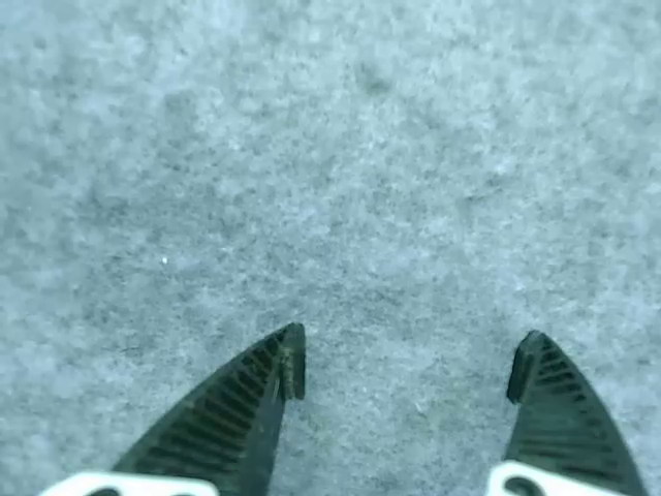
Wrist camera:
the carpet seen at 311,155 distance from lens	12.1 cm
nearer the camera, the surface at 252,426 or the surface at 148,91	the surface at 252,426
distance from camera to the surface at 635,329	13.0 cm
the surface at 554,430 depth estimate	8.7 cm
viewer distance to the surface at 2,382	12.6 cm
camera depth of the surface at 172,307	12.4 cm
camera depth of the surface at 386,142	12.1 cm
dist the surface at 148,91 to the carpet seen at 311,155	4.4 cm
